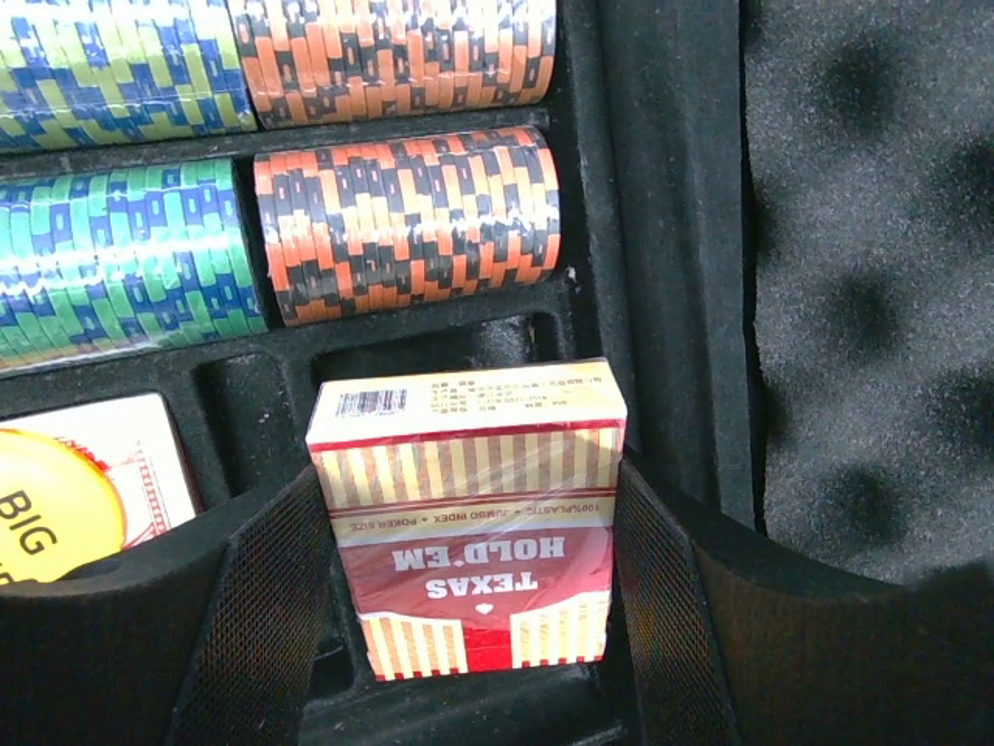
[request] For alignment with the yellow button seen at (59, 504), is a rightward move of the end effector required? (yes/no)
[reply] no
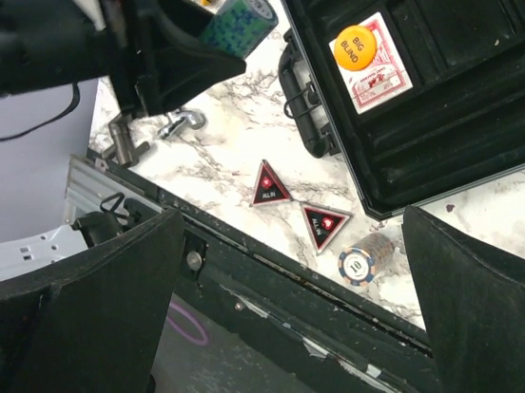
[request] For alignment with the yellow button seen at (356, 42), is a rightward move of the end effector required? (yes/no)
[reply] yes
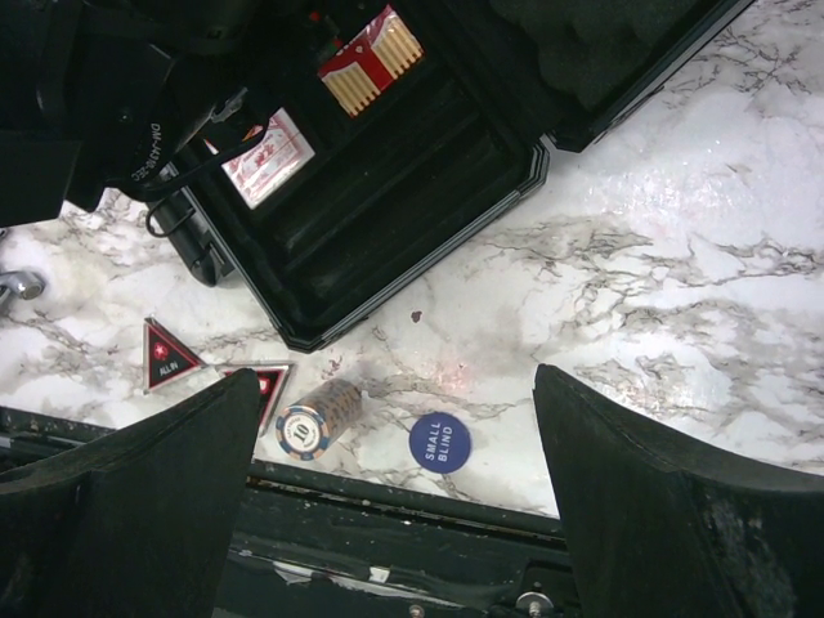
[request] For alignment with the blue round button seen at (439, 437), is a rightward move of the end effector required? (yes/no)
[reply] yes
